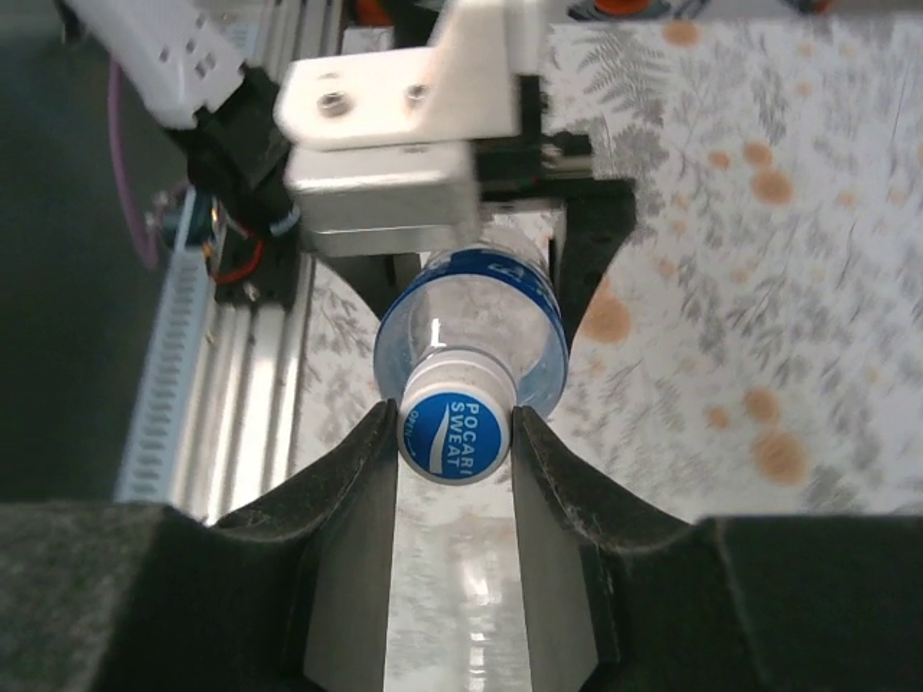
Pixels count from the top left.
> Is the blue-labelled bottle too far for the gripper's fingertips, given they can travel 0.9 centimeters at most?
Yes
> is the blue label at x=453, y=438 too far away for the fingertips if they can only reach 8 centimeters?
No
> Hey, how would you shift the white cap at x=459, y=392 so it ends up where the blue label at x=453, y=438 is? Use the camera's left/right, up/down and forward/back.
Left by 0.1 centimeters; down by 0.8 centimeters; back by 2.2 centimeters
